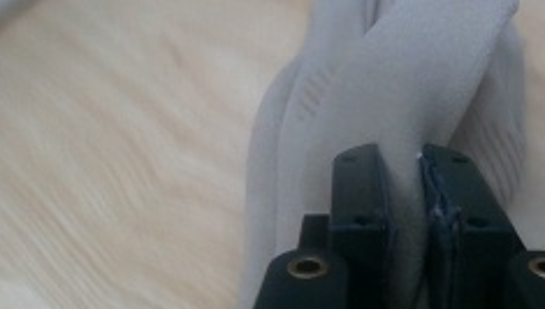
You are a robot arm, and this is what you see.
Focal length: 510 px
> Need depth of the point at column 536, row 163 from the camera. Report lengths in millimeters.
141 mm.
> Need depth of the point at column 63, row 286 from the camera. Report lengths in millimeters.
159 mm.
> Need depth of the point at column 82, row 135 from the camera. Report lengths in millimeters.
191 mm.
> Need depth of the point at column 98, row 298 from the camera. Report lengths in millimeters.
154 mm.
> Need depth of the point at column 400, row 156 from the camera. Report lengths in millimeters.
98 mm.
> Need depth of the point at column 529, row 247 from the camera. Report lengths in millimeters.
130 mm.
